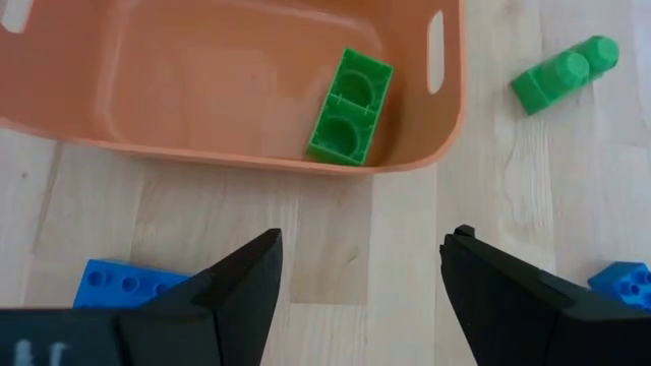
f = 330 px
pixel (78,269) depth beyond pixel (543,283): 0.11 m
range pixel (452,160) to the green block near (350,107): 0.09 m
pixel (279,150) depth estimate: 0.21 m
nearest pick (the green block near (350,107), pixel (452,160)): The green block near (350,107)
estimated depth of pixel (458,16): 0.16 m
pixel (338,31) camera range: 0.23 m
